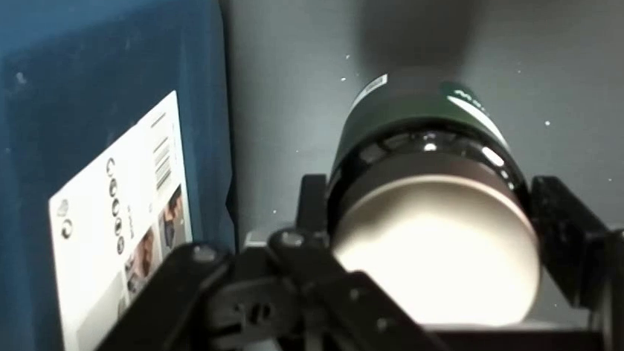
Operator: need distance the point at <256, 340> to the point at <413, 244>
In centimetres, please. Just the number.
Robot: 4.4
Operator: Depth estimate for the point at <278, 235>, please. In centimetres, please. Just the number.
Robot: 12.4
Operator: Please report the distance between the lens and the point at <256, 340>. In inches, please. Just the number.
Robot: 4.7
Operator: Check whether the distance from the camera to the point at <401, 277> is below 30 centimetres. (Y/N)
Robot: Y
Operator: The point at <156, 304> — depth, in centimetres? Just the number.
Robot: 10.1
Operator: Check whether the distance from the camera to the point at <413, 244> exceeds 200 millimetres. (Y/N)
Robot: N
